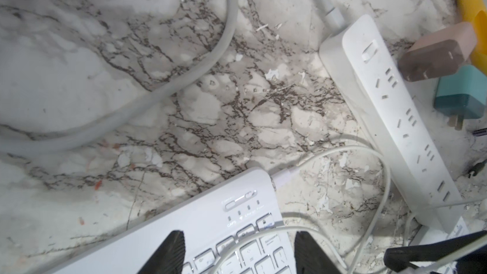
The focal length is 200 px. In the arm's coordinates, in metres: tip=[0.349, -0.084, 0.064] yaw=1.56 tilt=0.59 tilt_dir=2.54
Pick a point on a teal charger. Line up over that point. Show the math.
Teal charger: at (460, 95)
Where the gripper would land: (213, 203)
Gap right in the picture ≈ 0.256 m
Gap up in the picture ≈ 0.081 m
Picture right, in the arm's axes = (cos(yaw), sin(yaw)) = (cos(1.56), sin(1.56)) = (0.011, 1.000)
Picture up, in the arm's axes = (-sin(yaw), cos(yaw)) = (-1.000, 0.011)
Move = gap right × picture right + gap up × picture up = 0.256 × (0.011, 1.000) + 0.081 × (-1.000, 0.011) = (-0.078, 0.257) m
Goal = tip + move = (0.349, -0.084) + (-0.078, 0.257) = (0.271, 0.173) m
Distance to move = √((-0.078)² + 0.257²) = 0.269 m
Lined up already (within 0.02 m)? 0.269 ≥ 0.02, so no
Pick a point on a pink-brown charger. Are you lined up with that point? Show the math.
Pink-brown charger: at (436, 55)
Where the gripper would land: (213, 203)
Gap right in the picture ≈ 0.194 m
Gap up in the picture ≈ 0.109 m
Picture right, in the arm's axes = (cos(yaw), sin(yaw)) = (cos(1.56), sin(1.56)) = (0.011, 1.000)
Picture up, in the arm's axes = (-sin(yaw), cos(yaw)) = (-1.000, 0.011)
Move = gap right × picture right + gap up × picture up = 0.194 × (0.011, 1.000) + 0.109 × (-1.000, 0.011) = (-0.107, 0.195) m
Goal = tip + move = (0.349, -0.084) + (-0.107, 0.195) = (0.242, 0.111) m
Distance to move = √((-0.107)² + 0.195²) = 0.222 m
Lined up (within 0.02 m)? 0.222 ≥ 0.02, so no
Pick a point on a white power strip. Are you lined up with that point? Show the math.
White power strip: at (393, 119)
Where the gripper would land: (213, 203)
Gap right in the picture ≈ 0.151 m
Gap up in the picture ≈ 0.057 m
Picture right, in the arm's axes = (cos(yaw), sin(yaw)) = (cos(1.56), sin(1.56)) = (0.011, 1.000)
Picture up, in the arm's axes = (-sin(yaw), cos(yaw)) = (-1.000, 0.011)
Move = gap right × picture right + gap up × picture up = 0.151 × (0.011, 1.000) + 0.057 × (-1.000, 0.011) = (-0.055, 0.152) m
Goal = tip + move = (0.349, -0.084) + (-0.055, 0.152) = (0.294, 0.068) m
Distance to move = √((-0.055)² + 0.152²) = 0.162 m
Lined up (within 0.02 m)? 0.162 ≥ 0.02, so no
